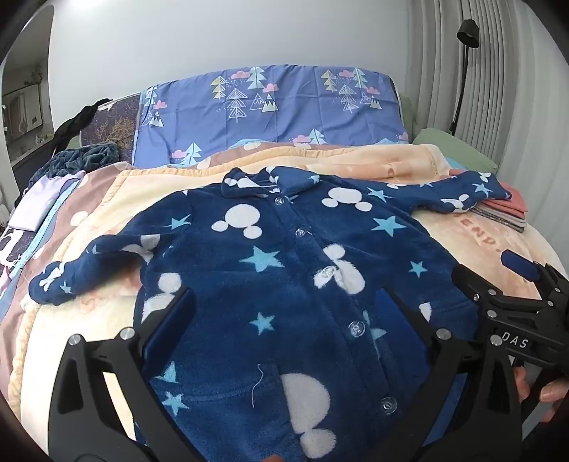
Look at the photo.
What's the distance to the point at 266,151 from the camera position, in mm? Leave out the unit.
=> 724
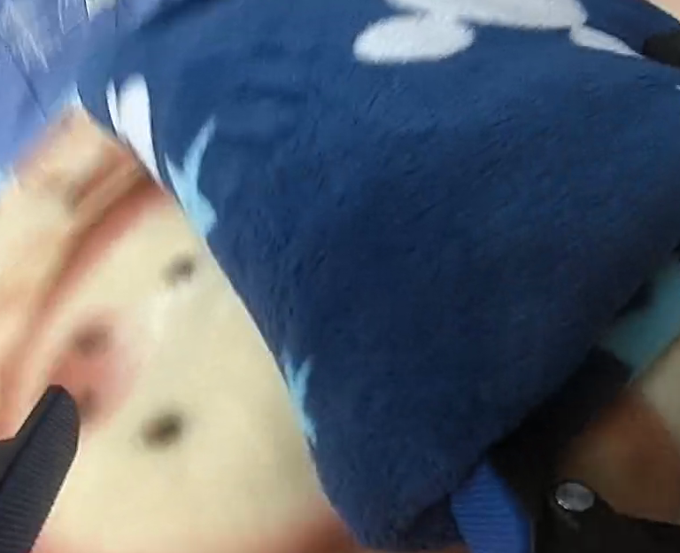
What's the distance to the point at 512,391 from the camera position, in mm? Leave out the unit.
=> 96
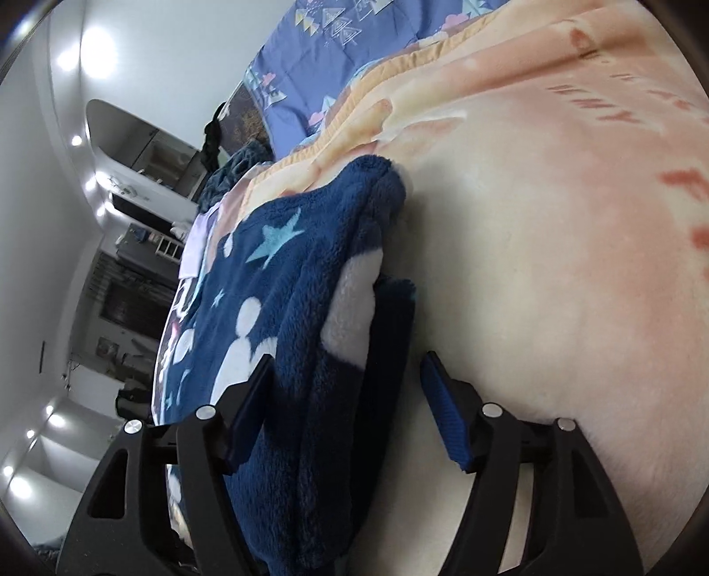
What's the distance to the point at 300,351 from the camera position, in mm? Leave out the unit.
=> 87
